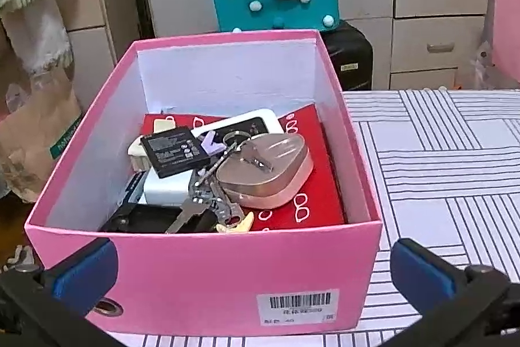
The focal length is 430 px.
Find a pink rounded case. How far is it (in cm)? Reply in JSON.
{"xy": [267, 170], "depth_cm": 35.4}
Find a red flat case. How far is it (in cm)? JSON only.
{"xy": [313, 190], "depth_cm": 35.8}
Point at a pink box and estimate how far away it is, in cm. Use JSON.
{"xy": [204, 276], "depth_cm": 23.7}
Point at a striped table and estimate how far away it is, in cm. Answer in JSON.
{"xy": [501, 178], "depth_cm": 39.4}
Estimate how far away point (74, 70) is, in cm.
136.4
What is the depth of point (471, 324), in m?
0.07
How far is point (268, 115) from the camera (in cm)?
45.8
